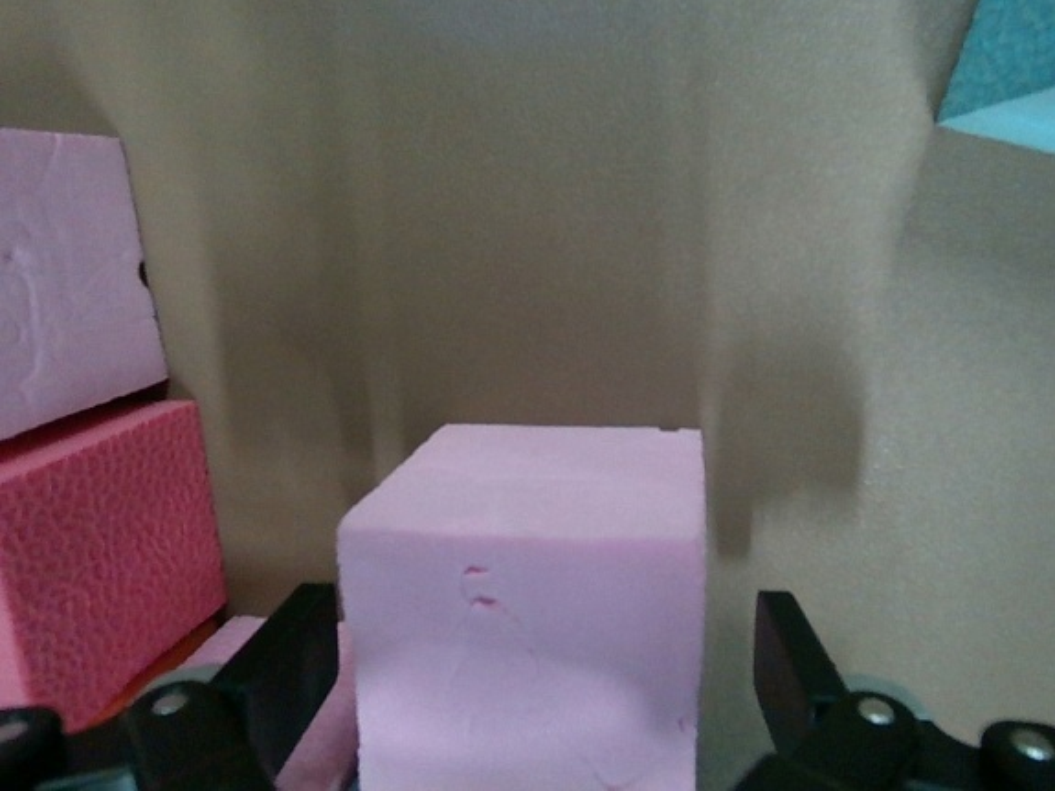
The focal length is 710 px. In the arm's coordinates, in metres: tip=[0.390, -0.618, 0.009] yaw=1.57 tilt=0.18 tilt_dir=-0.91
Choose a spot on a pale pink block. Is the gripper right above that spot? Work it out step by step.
Pale pink block: pixel (534, 608)
Going straight down, the gripper lands at: (548, 627)
Gap right in the image ≈ 0.008 m
Gap up in the image ≈ 0.031 m
Image right, in the arm's axes = (cos(yaw), sin(yaw)) = (cos(1.57), sin(1.57)) = (0.001, 1.000)
Image up, in the arm's axes = (-sin(yaw), cos(yaw)) = (-1.000, 0.001)
Move = gap right × image right + gap up × image up = 0.008 × (0.001, 1.000) + 0.031 × (-1.000, 0.001) = (-0.031, 0.008) m
Target = tip + move = (0.390, -0.618) + (-0.031, 0.008) = (0.359, -0.610) m
Distance to move = √((-0.031)² + 0.008²) = 0.032 m
Lined up (within 0.02 m)? 0.032 ≥ 0.02, so no
